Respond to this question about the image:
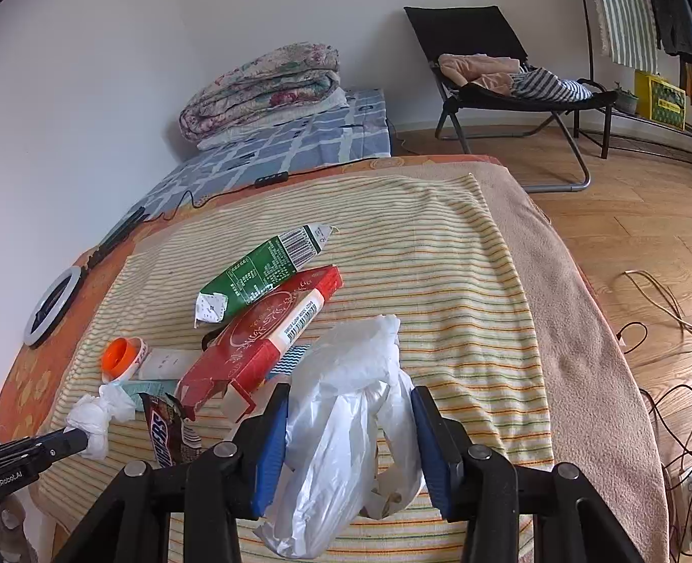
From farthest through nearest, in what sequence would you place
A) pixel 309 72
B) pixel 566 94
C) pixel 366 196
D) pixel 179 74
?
pixel 179 74
pixel 309 72
pixel 566 94
pixel 366 196

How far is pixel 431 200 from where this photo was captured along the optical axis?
36.4cm

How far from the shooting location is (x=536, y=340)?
0.21 m

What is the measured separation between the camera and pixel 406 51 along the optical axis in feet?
4.28

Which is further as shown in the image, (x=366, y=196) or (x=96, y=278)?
(x=96, y=278)

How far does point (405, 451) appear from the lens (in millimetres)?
93

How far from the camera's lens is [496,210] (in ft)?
1.13

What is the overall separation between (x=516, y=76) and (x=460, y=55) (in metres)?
0.30

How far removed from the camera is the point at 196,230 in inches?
18.01

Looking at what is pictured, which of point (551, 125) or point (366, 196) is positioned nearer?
point (366, 196)

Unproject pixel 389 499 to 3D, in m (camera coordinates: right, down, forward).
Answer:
(0.015, 0.075, 0.087)

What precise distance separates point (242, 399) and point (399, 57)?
5.793 ft

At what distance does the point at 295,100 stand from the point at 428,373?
126.1 centimetres

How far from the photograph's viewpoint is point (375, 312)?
26.0 cm

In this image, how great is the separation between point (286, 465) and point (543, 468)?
6.16 inches

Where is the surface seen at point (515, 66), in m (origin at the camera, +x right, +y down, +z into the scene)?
(0.672, -0.893, 0.900)

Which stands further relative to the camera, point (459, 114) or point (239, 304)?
point (459, 114)

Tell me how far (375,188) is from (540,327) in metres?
0.28

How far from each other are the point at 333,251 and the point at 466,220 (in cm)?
15.4

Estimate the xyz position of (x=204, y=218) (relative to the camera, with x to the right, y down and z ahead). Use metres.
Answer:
(-0.234, -0.109, 0.474)

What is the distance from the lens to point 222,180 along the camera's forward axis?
0.77 metres

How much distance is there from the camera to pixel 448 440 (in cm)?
7.6

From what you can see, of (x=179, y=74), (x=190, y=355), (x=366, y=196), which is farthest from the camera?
(x=179, y=74)
